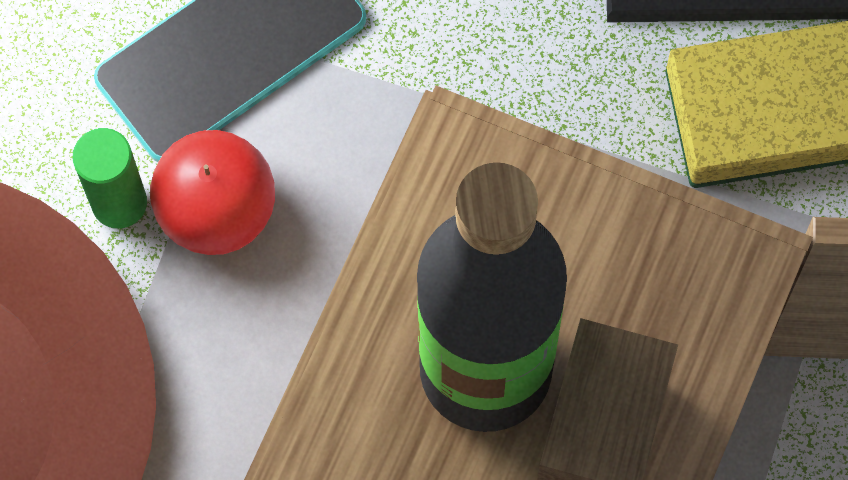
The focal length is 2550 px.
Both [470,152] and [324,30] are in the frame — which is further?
[324,30]

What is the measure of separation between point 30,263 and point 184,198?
9.9 cm

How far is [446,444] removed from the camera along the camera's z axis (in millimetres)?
1138

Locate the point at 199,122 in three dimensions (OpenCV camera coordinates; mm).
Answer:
(-122, -64, 1384)

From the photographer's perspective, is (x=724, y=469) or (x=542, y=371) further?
(x=724, y=469)

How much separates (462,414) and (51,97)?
15.33 inches

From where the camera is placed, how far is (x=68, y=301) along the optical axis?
1348 millimetres

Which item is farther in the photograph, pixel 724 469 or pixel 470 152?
pixel 724 469

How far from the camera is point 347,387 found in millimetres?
1146

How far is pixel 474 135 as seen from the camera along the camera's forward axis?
1.183 m

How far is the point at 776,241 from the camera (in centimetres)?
116.6

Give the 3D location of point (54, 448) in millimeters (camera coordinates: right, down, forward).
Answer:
(-193, 109, 1331)

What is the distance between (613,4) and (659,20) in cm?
2.8

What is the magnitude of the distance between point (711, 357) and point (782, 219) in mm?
241

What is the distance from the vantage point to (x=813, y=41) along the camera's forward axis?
4.509 ft

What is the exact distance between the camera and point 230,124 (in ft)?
4.567

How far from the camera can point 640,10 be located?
1.397 meters
